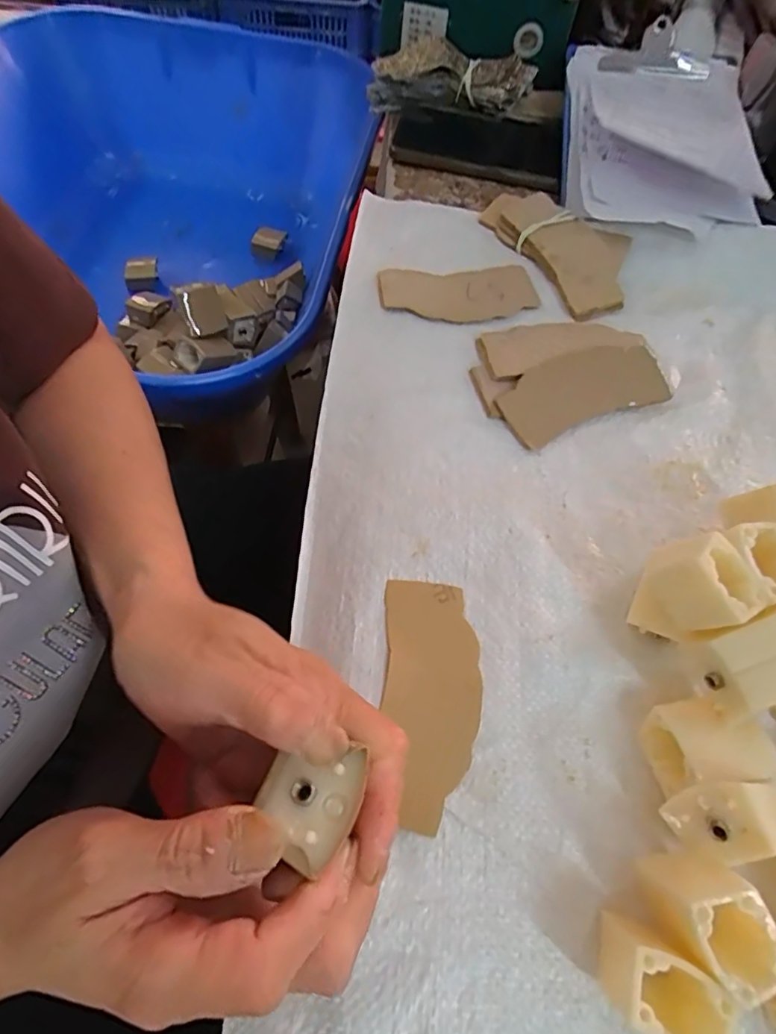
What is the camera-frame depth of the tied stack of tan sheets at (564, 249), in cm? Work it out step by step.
Opposite edges: (504, 194), (617, 309)
Actual span parallel to the image plane ≈ 12.2 cm
Span in pixels = √((617 − 504)² + (309 − 194)²) = 161 px
Focal length ≈ 560 px
Depth = focal length × actual span ÷ span in pixels = 560 × 12.2 ÷ 161 = 42.4 cm
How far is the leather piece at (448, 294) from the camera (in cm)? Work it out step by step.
Opposite edges: (380, 298), (537, 293)
Actual span parallel to the image plane ≈ 10.9 cm
Span in pixels = √((537 − 380)² + (298 − 293)²) = 157 px
Depth = focal length × actual span ÷ span in pixels = 560 × 10.9 ÷ 157 = 38.9 cm
